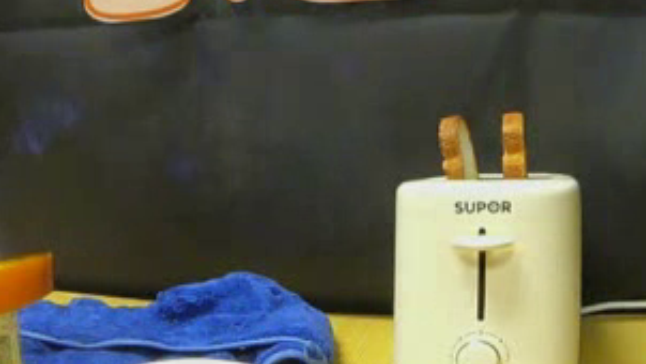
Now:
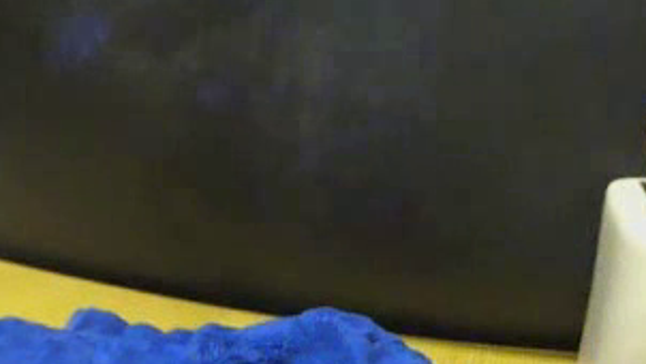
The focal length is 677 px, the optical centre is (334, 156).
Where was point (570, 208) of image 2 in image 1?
hidden
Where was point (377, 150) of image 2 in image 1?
[279, 173]
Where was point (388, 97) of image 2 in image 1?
[283, 134]
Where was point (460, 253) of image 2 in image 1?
[346, 243]
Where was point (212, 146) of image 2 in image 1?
[166, 178]
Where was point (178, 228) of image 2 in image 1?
[145, 241]
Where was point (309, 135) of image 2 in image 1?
[232, 166]
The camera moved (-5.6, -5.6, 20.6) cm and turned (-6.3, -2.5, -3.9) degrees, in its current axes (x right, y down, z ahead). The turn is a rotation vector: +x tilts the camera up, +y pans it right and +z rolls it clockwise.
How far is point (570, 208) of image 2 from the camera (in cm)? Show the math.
Match in image 1: hidden, so can't triangulate
Depth by eye ≈ 46.3 cm
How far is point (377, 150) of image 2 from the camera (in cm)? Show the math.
Match in image 1: (279, 173)
Lens distortion: small
Corrected for the turn = (279, 173) rotated by (6.3, 2.5, 3.9) degrees = (310, 96)
Disparity in x = 310 − 377 = -67 px
Pixels from centre = 310 − 334 = -24 px
Depth = (focal length × move right − pixels from centre × move ahead) ÷ disparity = (677 × (-5.6) − (-24) × 20.6) ÷ (-67) = (-3791.2 − (-494.4)) ÷ (-67) = -3296.8 ÷ (-67) = 49.2 cm
